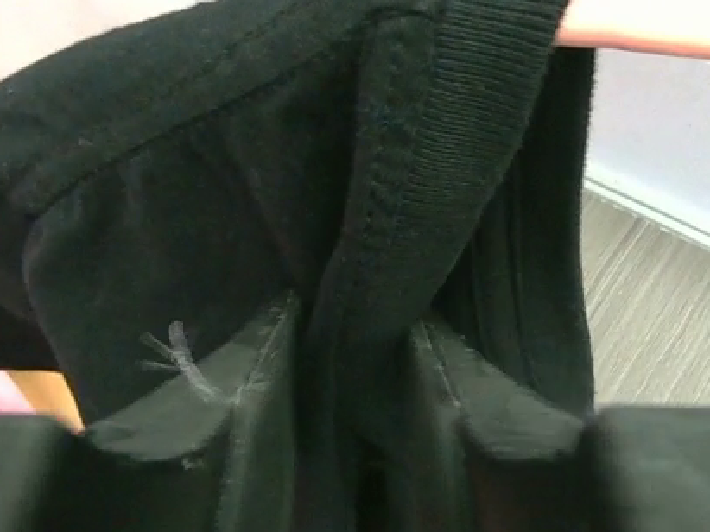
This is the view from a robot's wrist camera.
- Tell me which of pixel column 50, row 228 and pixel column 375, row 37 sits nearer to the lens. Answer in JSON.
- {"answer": "pixel column 375, row 37"}
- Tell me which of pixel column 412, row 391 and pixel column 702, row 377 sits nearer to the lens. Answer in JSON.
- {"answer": "pixel column 412, row 391"}
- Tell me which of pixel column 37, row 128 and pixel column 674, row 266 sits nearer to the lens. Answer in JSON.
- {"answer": "pixel column 37, row 128"}
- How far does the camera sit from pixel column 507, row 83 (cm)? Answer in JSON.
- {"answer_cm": 9.1}
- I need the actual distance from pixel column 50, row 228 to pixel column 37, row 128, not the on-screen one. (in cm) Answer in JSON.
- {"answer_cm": 1.9}
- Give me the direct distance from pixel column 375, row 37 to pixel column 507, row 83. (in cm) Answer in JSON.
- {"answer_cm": 1.9}
